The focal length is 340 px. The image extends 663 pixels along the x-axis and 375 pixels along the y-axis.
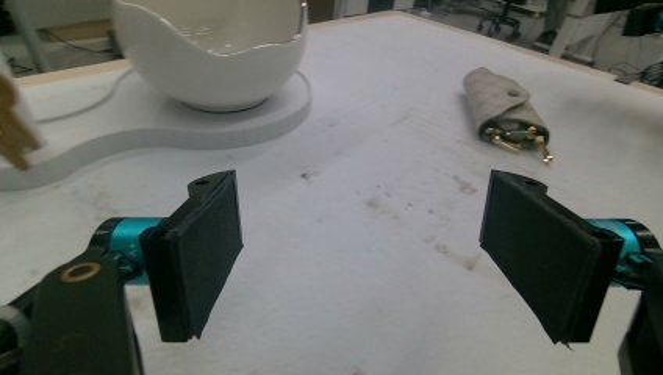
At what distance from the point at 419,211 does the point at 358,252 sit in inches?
2.23

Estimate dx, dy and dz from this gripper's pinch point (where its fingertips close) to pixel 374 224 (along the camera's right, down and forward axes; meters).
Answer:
(0.017, 0.015, 0.097)

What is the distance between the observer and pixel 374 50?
1.525 feet

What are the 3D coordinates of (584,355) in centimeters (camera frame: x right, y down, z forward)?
(11.9, 7.9, 15.8)

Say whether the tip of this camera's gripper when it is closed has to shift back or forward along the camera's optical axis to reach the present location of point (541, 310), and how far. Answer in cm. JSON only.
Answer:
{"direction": "back", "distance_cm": 3.6}

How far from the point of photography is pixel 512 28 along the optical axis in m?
2.596

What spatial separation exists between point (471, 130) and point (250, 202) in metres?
0.219

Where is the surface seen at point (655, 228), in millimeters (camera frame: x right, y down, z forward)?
(227, 29, 237)

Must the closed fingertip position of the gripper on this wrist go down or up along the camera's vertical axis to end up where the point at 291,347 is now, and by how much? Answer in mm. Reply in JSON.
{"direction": "down", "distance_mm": 62}

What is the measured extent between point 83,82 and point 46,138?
11.2 centimetres

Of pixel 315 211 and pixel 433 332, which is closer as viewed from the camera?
pixel 433 332

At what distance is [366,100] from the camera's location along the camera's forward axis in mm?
343

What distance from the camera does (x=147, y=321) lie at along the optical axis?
0.473ft

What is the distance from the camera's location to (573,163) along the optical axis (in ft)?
0.958

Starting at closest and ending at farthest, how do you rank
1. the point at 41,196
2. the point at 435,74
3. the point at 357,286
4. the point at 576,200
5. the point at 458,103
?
the point at 357,286 → the point at 41,196 → the point at 576,200 → the point at 458,103 → the point at 435,74

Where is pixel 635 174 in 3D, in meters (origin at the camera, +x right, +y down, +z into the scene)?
(0.262, -0.012, 0.290)

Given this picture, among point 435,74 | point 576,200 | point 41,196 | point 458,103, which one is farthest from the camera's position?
point 435,74

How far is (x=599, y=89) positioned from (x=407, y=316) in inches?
18.52

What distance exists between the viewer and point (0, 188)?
7.79 inches

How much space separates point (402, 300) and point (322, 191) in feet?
0.293

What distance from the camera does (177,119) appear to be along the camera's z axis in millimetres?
253

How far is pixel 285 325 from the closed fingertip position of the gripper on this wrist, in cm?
7.6

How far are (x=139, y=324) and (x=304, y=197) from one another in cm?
11.3

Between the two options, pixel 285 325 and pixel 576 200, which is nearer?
pixel 285 325

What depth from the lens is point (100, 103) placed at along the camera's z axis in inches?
10.30

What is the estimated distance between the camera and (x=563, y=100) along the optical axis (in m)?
0.402

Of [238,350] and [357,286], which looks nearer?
[238,350]
